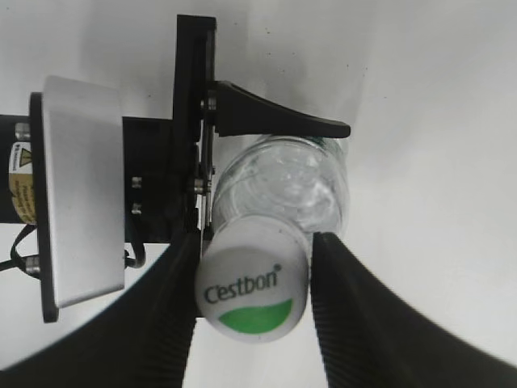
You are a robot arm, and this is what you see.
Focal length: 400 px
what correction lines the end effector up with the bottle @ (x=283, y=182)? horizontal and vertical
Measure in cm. 1.1 centimeters right, 0.9 centimeters up
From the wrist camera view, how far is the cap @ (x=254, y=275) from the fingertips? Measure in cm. approx. 2.1 centimeters
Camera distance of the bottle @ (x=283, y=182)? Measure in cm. approx. 15.1 centimeters
